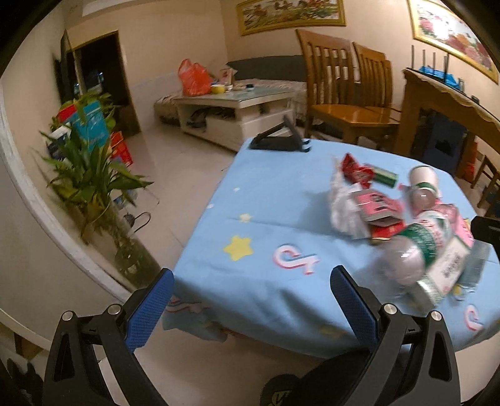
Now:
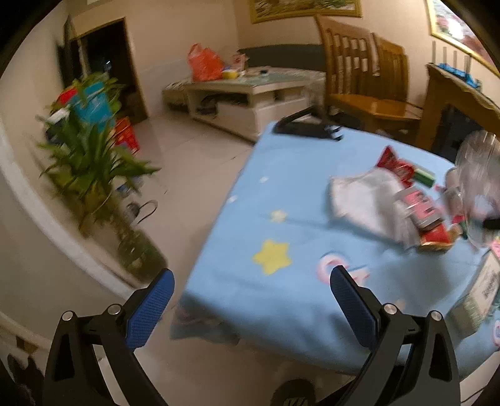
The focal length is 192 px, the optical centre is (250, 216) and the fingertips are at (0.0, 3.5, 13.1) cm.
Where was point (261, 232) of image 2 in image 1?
[231, 230]
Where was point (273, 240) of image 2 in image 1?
[240, 235]
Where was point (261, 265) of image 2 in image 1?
[229, 254]
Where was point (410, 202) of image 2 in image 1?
[361, 201]
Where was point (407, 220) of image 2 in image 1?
[353, 215]
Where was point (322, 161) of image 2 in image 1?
[288, 171]
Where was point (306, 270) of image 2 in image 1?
[264, 257]
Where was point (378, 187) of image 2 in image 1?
[335, 189]
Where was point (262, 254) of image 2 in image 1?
[230, 246]
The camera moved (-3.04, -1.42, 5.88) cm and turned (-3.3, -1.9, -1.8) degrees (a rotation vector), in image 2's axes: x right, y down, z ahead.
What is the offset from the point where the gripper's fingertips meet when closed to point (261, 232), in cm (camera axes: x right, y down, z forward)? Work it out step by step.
Match in image 1: (231, 230)
Lens distortion: small
With the camera's turn undone = (231, 230) rotated by (3.3, 1.9, 1.8) degrees = (237, 218)
Parallax in x = 237 - 261 = -24 px
Pixels from centre = 237 - 250 = -13 px
Depth = (focal length * move right - pixels from centre * move ahead) / parallax = (192 * (-3.04) - (-13) * 5.88) / (-24) = (-583.68 - (-76.44)) / (-24) = -507.24 / (-24) = 21.1 cm
Right of the camera = (x - centre x) * depth / focal length = (261 - 250) * 21.1 / 192 = 1.2 cm
Down from the camera = (y - centre y) * depth / focal length = (232 - 216) * 21.1 / 192 = 1.8 cm
Offset = (right, down, depth) - fingertips = (1.2, 1.8, 21.1) - (0.0, 3.5, 13.1) = (1.2, -1.7, 8.0) cm
Would the fingertips close on that exact spot? no
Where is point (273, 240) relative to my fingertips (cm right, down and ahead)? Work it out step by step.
Match in image 1: (240, 235)
Lens distortion: small
With the camera's turn undone = (240, 235) rotated by (3.3, 1.9, 1.8) degrees = (246, 224)
Parallax in x = 246 - 273 = -27 px
Pixels from centre = 246 - 250 = -4 px
Depth = (focal length * move right - pixels from centre * move ahead) / parallax = (192 * (-3.04) - (-4) * 5.88) / (-27) = (-583.68 - (-23.52)) / (-27) = -560.16 / (-27) = 20.7 cm
Right of the camera = (x - centre x) * depth / focal length = (273 - 250) * 20.7 / 192 = 2.5 cm
Down from the camera = (y - centre y) * depth / focal length = (240 - 216) * 20.7 / 192 = 2.6 cm
Offset = (right, down, depth) - fingertips = (2.5, 2.6, 20.7) - (0.0, 3.5, 13.1) = (2.5, -0.9, 7.6) cm
Would the fingertips close on that exact spot? no
